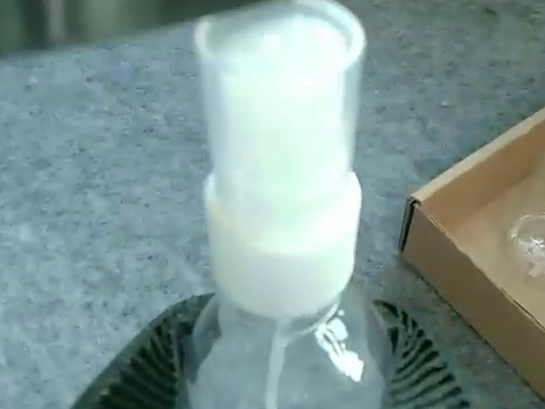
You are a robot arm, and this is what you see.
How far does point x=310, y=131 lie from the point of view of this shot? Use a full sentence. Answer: The camera is separated from point x=310, y=131 by 2.5 inches.
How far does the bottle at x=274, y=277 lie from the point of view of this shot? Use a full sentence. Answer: The camera is separated from the bottle at x=274, y=277 by 3.0 inches.
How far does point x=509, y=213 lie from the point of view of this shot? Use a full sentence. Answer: The camera is separated from point x=509, y=213 by 9.7 inches.
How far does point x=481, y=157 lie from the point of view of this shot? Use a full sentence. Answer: The camera is separated from point x=481, y=157 by 8.5 inches.
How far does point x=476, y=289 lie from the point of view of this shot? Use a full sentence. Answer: The camera is separated from point x=476, y=289 by 7.6 inches.
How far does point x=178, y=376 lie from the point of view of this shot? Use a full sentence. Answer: The camera is separated from point x=178, y=376 by 3.8 inches.
